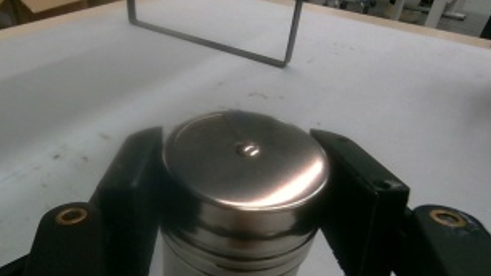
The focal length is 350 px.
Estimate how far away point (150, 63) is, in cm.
31.7
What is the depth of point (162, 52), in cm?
34.3
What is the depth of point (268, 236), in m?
0.064
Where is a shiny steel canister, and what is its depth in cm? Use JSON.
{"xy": [246, 164], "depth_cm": 7.1}
